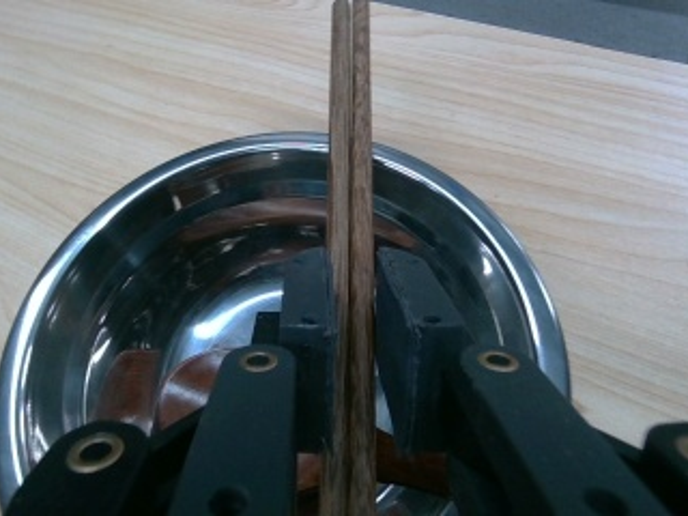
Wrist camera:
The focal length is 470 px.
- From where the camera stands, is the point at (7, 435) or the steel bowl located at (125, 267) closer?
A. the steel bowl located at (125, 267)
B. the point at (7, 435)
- B
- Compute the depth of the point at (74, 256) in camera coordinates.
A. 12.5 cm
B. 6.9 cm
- A
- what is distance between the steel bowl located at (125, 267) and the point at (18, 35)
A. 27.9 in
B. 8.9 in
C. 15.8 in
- B
